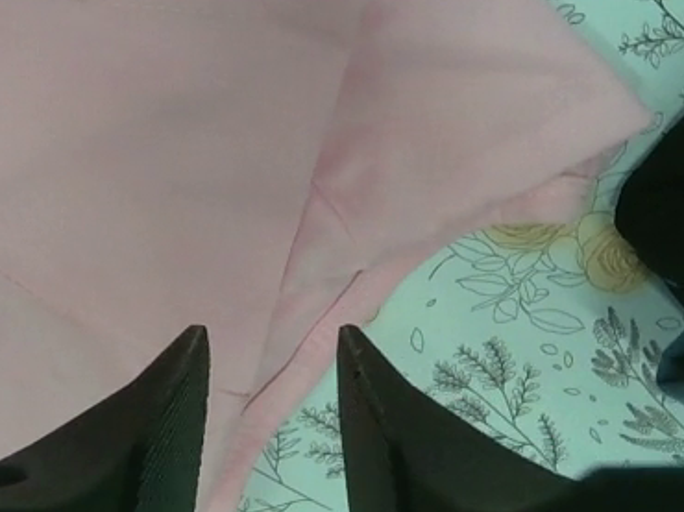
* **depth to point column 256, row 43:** 20.1 centimetres
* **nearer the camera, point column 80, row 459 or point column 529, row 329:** point column 80, row 459
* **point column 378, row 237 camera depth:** 21.9 centimetres
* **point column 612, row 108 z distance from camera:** 20.4 centimetres
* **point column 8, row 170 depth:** 20.7 centimetres
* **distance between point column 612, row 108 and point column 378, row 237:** 7.4 centimetres
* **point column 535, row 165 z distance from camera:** 21.0 centimetres
